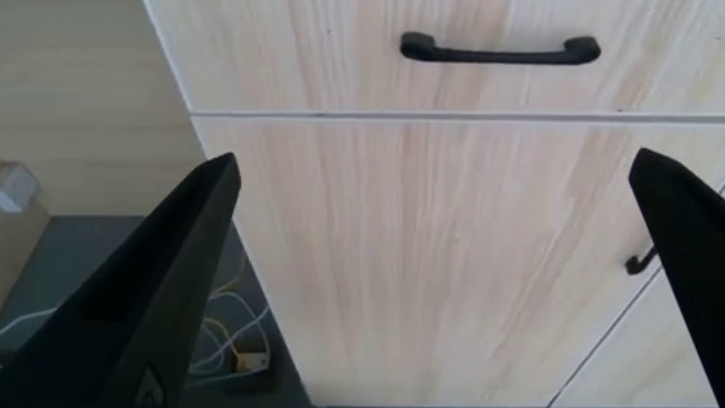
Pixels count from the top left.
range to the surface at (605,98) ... 380 mm
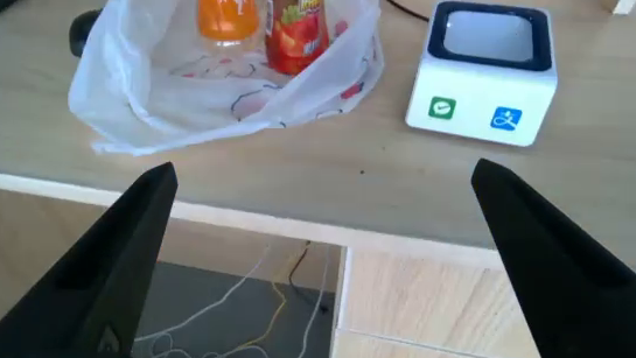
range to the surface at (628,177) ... 306 mm
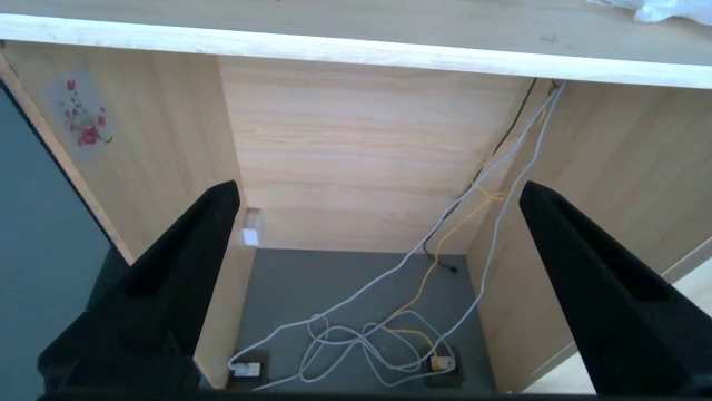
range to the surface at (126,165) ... 477 mm
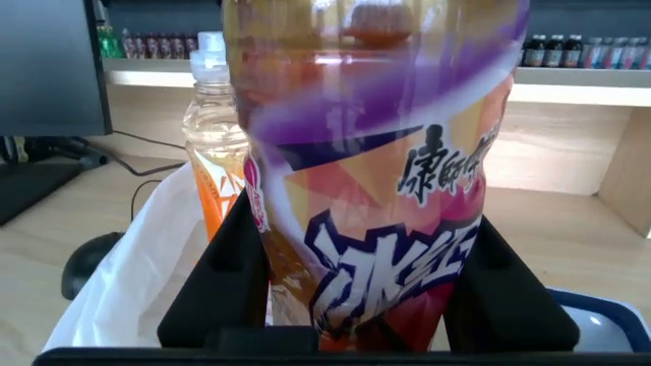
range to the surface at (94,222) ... 438 mm
